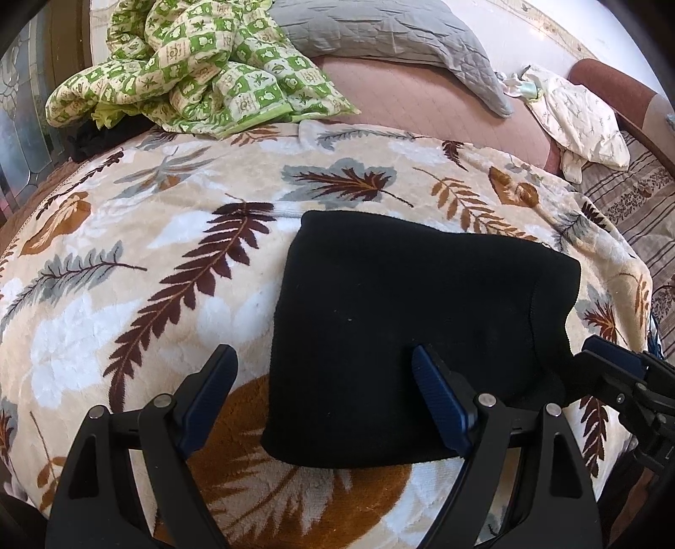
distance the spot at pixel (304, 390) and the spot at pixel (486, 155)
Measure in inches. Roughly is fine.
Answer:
23
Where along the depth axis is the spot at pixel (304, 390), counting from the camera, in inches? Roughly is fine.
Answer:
4
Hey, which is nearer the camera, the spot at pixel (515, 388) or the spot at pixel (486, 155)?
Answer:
spot at pixel (515, 388)
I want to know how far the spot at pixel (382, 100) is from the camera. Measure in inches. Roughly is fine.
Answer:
18
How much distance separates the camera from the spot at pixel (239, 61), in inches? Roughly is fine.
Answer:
13
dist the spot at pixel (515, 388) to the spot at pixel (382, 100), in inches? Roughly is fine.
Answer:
22
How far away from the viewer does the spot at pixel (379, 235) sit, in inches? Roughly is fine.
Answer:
6
